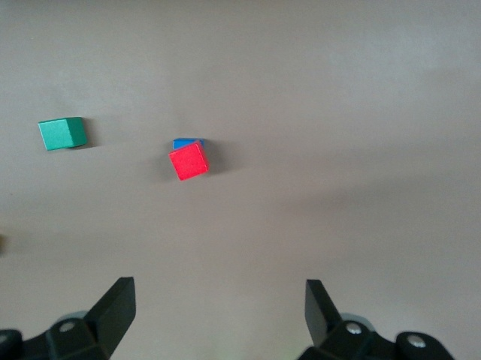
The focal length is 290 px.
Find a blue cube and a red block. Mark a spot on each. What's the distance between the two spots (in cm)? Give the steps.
Blue cube: at (189, 142), depth ≈ 50.3 cm
Red block: at (189, 161), depth ≈ 45.8 cm
Gap across the image ≈ 3.6 cm
Depth gap = 50.3 − 45.8 = 4.5 cm
Straight-line distance = √(gap across the image² + depth gap²) = √(3.6² + 4.5²) = 5.8 cm
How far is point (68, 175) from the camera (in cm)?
55.5
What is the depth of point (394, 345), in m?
0.10
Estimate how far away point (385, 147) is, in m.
0.56
